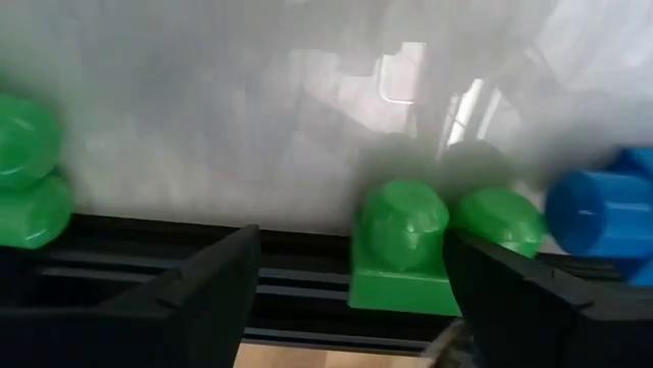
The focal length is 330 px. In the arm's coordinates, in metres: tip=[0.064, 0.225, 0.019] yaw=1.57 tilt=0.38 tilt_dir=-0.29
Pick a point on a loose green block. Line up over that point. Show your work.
Loose green block: pixel (401, 243)
Spot straight below the gripper: (359, 228)
Gap right in the image: about 0.013 m
Gap up in the image: about 0.004 m
Image right, in the arm's axes = (cos(yaw), sin(yaw)) = (cos(1.57), sin(1.57)) = (0.001, 1.000)
Image up, in the arm's axes = (-sin(yaw), cos(yaw)) = (-1.000, 0.001)
Move = gap right * image right + gap up * image up = 0.013 * (0.001, 1.000) + 0.004 * (-1.000, 0.001) = (-0.004, 0.013) m
Target = tip + move = (0.064, 0.225) + (-0.004, 0.013) = (0.060, 0.238) m
Distance to move = sqrt((-0.004)^2 + 0.013^2) = 0.014 m
Lined up before the move (within 0.02 m)? 0.014 < 0.02, so yes
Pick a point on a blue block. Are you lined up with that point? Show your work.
Blue block: pixel (606, 209)
Spot straight below the gripper: (359, 228)
Gap right in the image: about 0.072 m
Gap up in the image: about 0.017 m
Image right, in the arm's axes = (cos(yaw), sin(yaw)) = (cos(1.57), sin(1.57)) = (0.001, 1.000)
Image up, in the arm's axes = (-sin(yaw), cos(yaw)) = (-1.000, 0.001)
Move = gap right * image right + gap up * image up = 0.072 * (0.001, 1.000) + 0.017 * (-1.000, 0.001) = (-0.017, 0.072) m
Target = tip + move = (0.064, 0.225) + (-0.017, 0.072) = (0.047, 0.297) m
Distance to move = sqrt((-0.017)^2 + 0.072^2) = 0.074 m
Lined up (within 0.02 m)? 0.074 >= 0.02, so no
